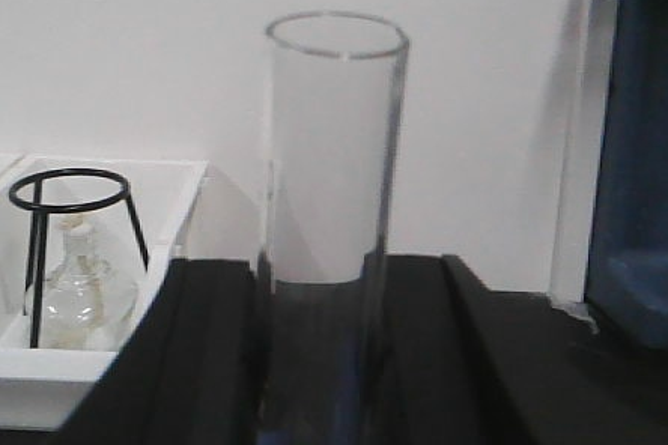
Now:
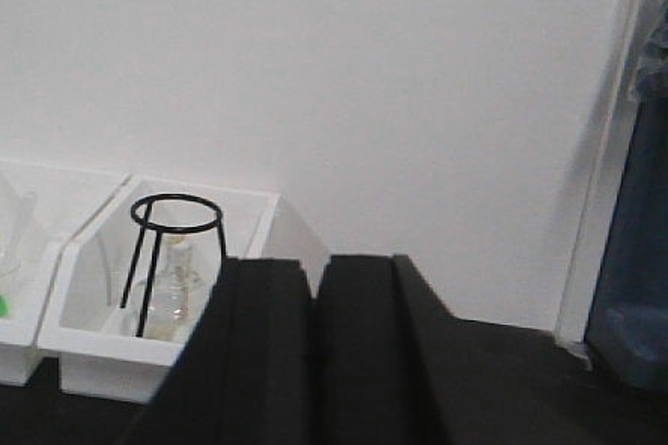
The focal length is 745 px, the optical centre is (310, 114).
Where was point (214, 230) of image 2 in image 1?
[121, 206]
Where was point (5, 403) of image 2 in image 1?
out of view
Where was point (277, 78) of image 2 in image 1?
[192, 26]
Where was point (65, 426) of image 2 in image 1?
out of view
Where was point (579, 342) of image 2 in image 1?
[580, 301]
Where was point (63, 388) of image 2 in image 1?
out of view
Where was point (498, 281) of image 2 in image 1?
[477, 241]
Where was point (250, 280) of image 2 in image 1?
on the gripper
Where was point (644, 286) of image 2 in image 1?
[646, 226]
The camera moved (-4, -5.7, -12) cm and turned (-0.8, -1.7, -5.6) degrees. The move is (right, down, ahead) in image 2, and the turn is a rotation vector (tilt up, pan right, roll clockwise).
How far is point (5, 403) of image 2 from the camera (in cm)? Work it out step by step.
Same point in image 1: out of view, so can't triangulate
Depth by eye ≈ 58.5 cm
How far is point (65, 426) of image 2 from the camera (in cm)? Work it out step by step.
Same point in image 1: out of view, so can't triangulate
Depth by eye ≈ 56.8 cm
